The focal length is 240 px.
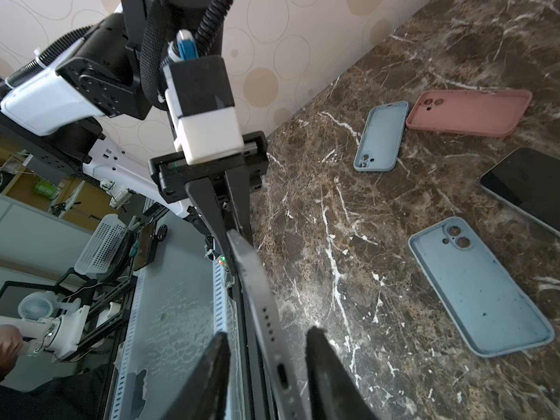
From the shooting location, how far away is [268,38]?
0.598m

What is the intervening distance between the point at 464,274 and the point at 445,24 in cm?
50.0

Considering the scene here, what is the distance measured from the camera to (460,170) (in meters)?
0.369

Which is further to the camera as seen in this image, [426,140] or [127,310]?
[127,310]

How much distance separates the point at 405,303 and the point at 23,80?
52.7 centimetres

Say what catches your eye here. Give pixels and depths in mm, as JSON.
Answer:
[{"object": "pink case", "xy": [470, 112], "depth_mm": 396}, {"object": "smaller blue case", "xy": [381, 136], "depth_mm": 475}, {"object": "light blue phone case", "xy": [477, 291], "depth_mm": 296}]

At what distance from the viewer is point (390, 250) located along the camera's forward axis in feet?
1.225

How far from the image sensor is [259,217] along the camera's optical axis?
1.905 feet

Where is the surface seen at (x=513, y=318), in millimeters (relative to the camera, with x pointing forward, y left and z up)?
(270, -254, -110)

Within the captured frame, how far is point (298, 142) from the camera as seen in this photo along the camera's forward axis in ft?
2.035

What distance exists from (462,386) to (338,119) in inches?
19.41

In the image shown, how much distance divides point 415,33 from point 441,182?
0.385 m

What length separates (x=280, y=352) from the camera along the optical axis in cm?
6.8

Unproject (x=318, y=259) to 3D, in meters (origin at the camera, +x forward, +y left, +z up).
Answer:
(0.437, -0.069, -0.086)

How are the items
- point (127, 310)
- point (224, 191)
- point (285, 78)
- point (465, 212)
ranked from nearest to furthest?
point (224, 191), point (465, 212), point (285, 78), point (127, 310)

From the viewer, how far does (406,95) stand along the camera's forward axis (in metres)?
0.487

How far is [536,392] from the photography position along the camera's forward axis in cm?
24.1

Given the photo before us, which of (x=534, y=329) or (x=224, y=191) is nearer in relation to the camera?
(x=224, y=191)
